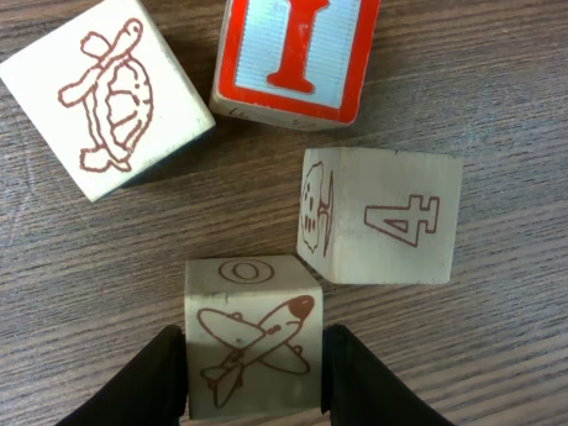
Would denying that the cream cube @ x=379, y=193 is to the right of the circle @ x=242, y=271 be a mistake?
yes

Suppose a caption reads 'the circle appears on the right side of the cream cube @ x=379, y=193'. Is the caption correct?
no

